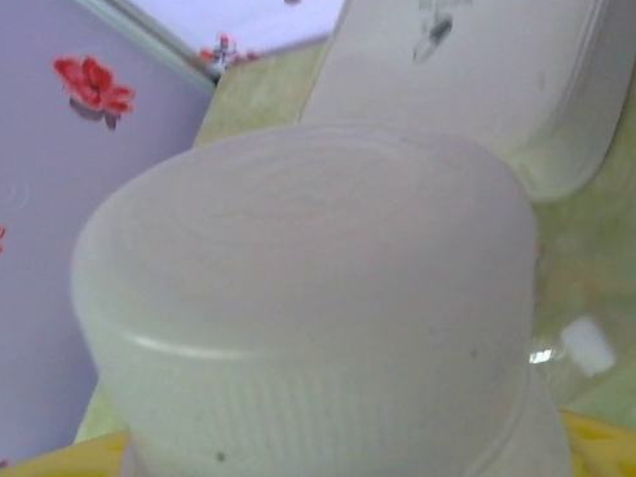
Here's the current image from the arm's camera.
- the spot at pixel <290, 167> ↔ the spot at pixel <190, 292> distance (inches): 1.3
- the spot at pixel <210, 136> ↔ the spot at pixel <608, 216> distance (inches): 22.8
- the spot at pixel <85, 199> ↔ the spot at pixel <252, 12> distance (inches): 14.3
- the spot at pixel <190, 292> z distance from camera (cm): 6.6
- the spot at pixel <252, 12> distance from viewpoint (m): 0.682
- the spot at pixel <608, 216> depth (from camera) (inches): 13.6
